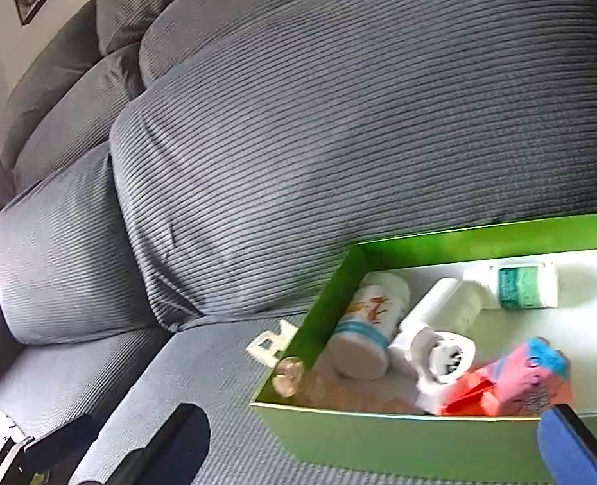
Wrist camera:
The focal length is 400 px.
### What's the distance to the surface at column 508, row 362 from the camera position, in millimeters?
Roughly 202 millimeters.

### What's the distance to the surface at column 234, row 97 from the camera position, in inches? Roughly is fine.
Roughly 16 inches.

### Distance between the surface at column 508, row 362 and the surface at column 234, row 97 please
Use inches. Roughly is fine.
Roughly 15 inches.

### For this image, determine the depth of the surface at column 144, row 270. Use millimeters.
Roughly 566 millimeters.

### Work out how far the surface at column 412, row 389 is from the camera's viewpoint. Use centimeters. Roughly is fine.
Roughly 27 centimeters.

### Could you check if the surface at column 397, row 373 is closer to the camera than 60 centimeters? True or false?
True.

